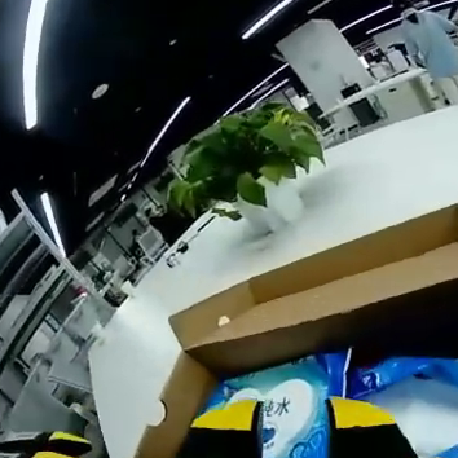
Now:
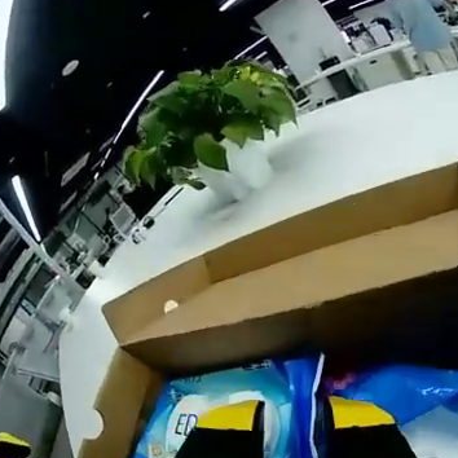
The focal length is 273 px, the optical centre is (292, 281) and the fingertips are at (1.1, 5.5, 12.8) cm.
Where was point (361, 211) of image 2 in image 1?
[380, 246]
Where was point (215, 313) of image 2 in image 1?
[262, 323]
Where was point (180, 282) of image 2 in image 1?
[230, 302]
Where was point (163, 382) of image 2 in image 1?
[217, 381]
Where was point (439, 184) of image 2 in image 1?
[441, 223]
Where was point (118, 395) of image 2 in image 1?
[180, 389]
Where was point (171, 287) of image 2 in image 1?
[223, 306]
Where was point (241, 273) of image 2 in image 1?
[282, 295]
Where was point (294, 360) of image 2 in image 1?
[331, 354]
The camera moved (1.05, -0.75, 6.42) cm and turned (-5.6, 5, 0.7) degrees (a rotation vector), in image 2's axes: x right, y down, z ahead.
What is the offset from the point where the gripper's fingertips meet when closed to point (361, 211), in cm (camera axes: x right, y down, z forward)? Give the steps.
Same point in image 1: (380, 246)
Lens distortion: small
Corrected for the turn = (380, 246) rotated by (5.6, -5, -0.7) degrees = (355, 219)
Disparity in y = 219 - 211 = 8 px, too small to triangulate
Estimated depth ≈ 23.1 cm
Right of the camera ≈ 6.1 cm
Down from the camera ≈ -6.2 cm
From the fingertips = (right, down, depth) - fingertips = (6.1, -6.2, 23.1) - (1.1, 5.5, 12.8) = (5.0, -11.7, 10.3) cm
Between the fingers? no
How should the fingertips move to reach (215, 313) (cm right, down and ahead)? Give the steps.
Same point in image 1: (262, 323)
Lens distortion: too large to triangulate
Estimated depth ≈ 17.4 cm
Right of the camera ≈ -5.1 cm
Down from the camera ≈ 2.1 cm
From the fingertips = (right, down, depth) - fingertips = (-5.1, 2.1, 17.4) - (1.1, 5.5, 12.8) = (-6.2, -3.4, 4.6) cm
Between the fingers? no
